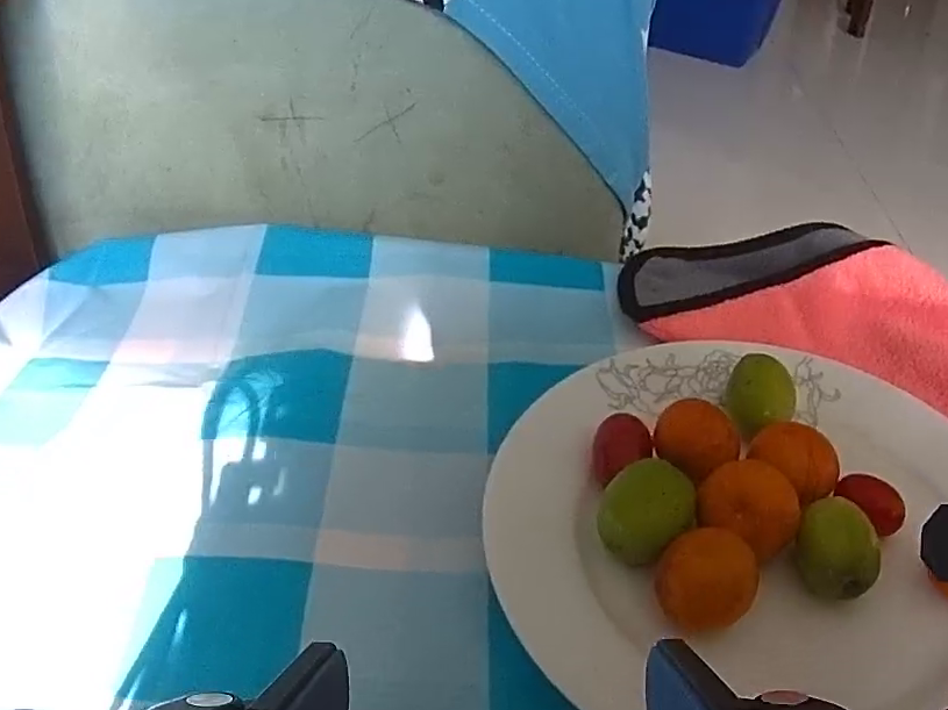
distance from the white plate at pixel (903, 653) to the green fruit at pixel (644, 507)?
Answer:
9.7 cm.
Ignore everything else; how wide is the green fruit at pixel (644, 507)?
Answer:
3.4 cm.
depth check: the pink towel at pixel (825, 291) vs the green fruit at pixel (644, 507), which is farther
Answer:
The pink towel.
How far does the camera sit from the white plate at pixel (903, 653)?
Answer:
25.1 cm.
